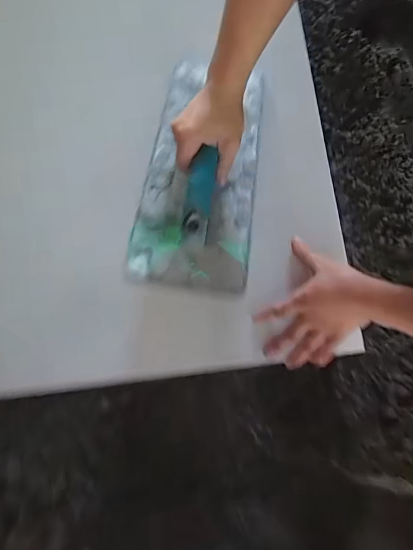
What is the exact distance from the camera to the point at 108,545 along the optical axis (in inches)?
22.76

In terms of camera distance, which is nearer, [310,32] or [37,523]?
[310,32]

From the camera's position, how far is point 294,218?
0.548 meters

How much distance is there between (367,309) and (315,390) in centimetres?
16.3

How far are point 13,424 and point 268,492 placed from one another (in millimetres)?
359

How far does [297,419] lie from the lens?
1.953 ft

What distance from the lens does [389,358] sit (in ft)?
1.913

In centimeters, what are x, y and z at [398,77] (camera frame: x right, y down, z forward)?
(32.1, -33.4, 54.0)

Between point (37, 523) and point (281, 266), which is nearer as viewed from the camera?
point (281, 266)

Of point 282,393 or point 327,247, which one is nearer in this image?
point 327,247

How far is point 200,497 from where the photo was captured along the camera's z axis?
59.2cm

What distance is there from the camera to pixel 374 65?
0.516 metres

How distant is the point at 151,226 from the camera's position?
444 millimetres

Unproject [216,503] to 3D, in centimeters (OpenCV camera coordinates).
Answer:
(1.3, 26.4, 59.3)

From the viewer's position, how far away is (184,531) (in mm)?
586

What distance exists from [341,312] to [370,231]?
0.145 meters

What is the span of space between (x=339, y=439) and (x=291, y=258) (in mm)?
246

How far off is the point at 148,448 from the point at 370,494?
0.305 m

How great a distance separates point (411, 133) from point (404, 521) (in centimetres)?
55.0

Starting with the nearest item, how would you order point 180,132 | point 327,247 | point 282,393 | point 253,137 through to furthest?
point 180,132 < point 253,137 < point 327,247 < point 282,393

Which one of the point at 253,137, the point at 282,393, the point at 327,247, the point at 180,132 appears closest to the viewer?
the point at 180,132

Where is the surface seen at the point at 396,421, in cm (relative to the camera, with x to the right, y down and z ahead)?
(25.7, 16.9, 58.5)

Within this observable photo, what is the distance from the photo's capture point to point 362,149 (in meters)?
0.539
